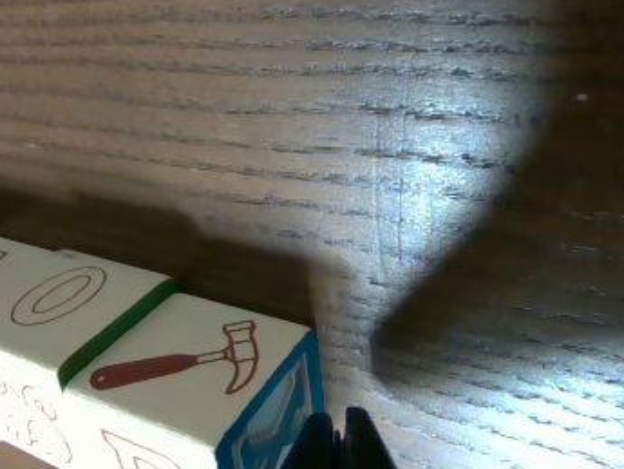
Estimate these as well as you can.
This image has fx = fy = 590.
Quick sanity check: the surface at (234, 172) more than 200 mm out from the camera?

no

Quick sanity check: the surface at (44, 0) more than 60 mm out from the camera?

yes

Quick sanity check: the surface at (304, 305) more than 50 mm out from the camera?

yes

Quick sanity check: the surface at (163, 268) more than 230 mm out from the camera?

no

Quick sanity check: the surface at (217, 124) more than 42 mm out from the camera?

yes

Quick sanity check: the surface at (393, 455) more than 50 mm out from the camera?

yes

